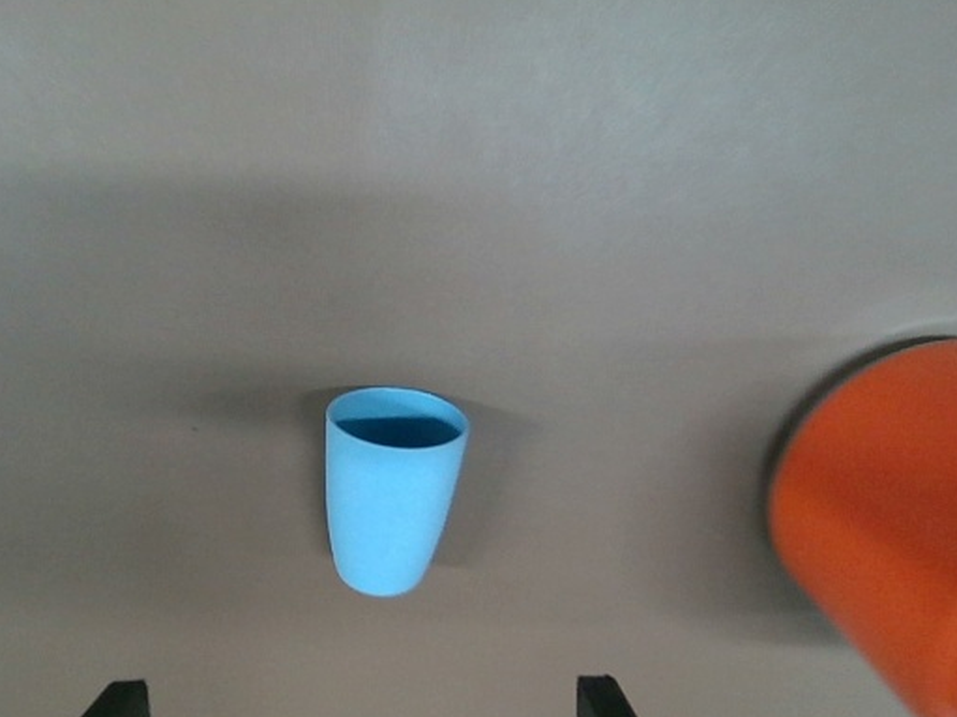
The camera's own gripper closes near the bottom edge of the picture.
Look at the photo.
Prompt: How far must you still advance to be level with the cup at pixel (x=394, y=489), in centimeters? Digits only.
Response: 22.1

